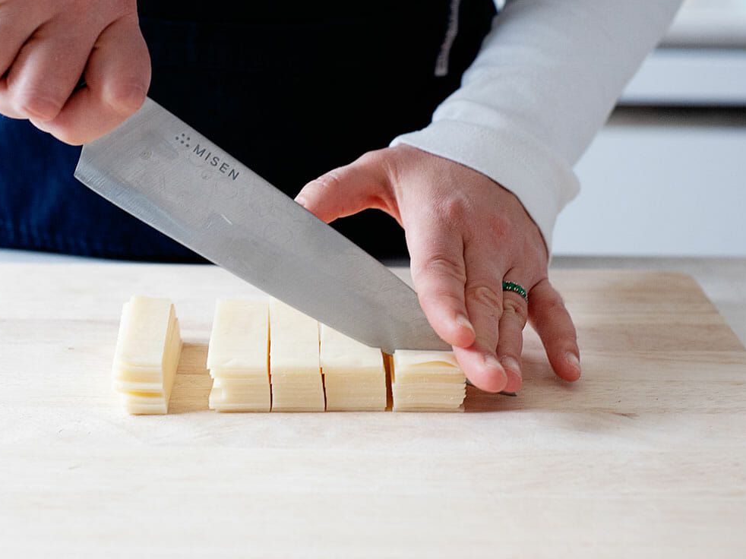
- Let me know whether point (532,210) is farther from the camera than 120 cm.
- no
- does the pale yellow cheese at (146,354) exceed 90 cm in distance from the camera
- no
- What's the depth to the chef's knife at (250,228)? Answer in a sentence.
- I'd say 61.0 cm.
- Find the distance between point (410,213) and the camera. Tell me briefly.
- 64.6 cm from the camera.
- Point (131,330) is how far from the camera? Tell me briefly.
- Roughly 61.5 cm from the viewpoint.
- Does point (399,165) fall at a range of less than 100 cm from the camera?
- yes
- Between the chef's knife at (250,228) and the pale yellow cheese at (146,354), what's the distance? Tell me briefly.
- About 6.8 cm, straight-line.
